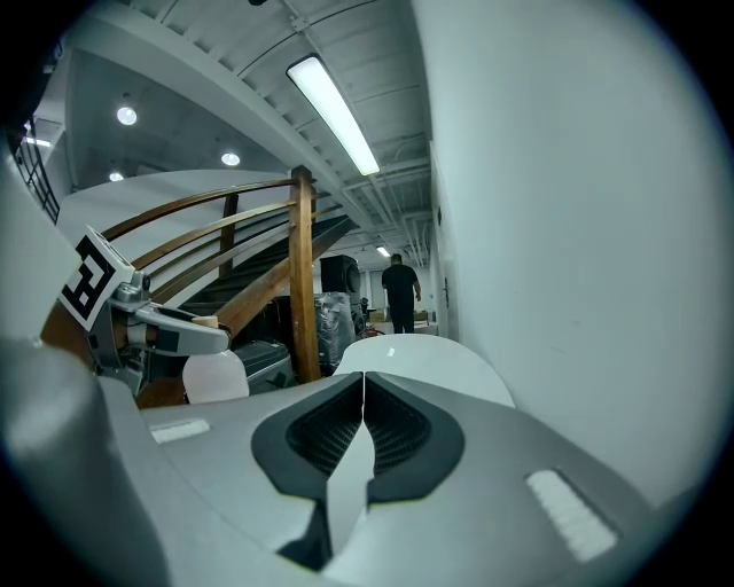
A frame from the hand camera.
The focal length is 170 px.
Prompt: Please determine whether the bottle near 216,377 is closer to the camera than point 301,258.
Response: yes

